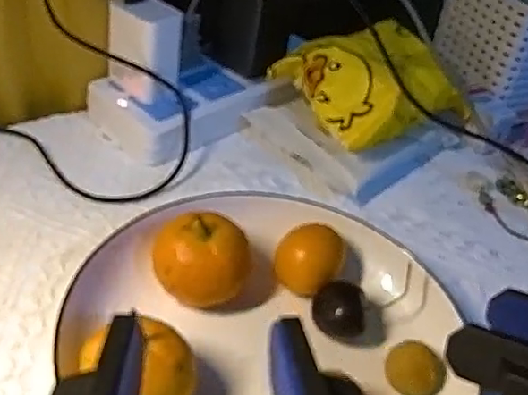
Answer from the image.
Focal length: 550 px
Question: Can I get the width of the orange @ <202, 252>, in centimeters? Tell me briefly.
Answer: The breadth of the orange @ <202, 252> is about 4.3 centimetres.

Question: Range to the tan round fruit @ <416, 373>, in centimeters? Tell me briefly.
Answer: From the viewpoint of this photo, the tan round fruit @ <416, 373> is 21.3 centimetres away.

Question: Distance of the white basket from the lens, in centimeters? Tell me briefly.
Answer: Looking through the camera, the white basket is about 37.7 centimetres away.

